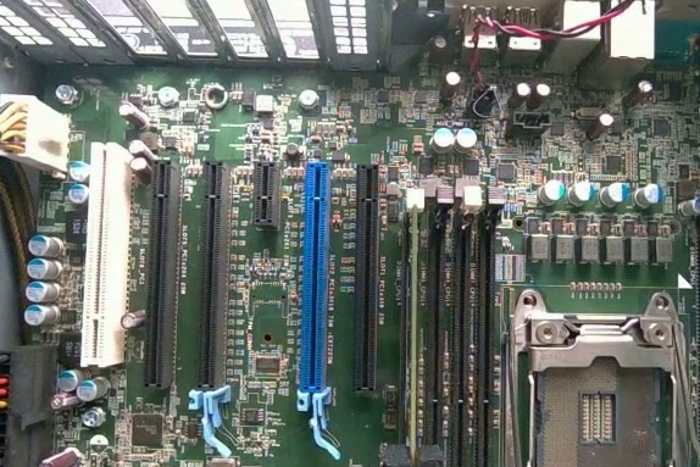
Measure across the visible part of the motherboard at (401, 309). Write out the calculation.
True size ~ 27.5 cm
Endpoints: (28, 312), (698, 307)
Size in the image = sqrt((698 - 28)**2 + (312 - 307)**2) = 670 px
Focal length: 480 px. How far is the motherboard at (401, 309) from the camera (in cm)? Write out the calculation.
Depth = focal length * true size / size in the image = 480 * 27.5 / 670 = 19.7 cm
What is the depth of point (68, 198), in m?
0.198
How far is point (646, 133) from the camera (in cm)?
20.7
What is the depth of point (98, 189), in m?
0.185
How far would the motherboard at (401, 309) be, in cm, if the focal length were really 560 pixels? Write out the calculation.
Depth = focal length * true size / size in the image = 560 * 27.5 / 670 = 23.0 cm
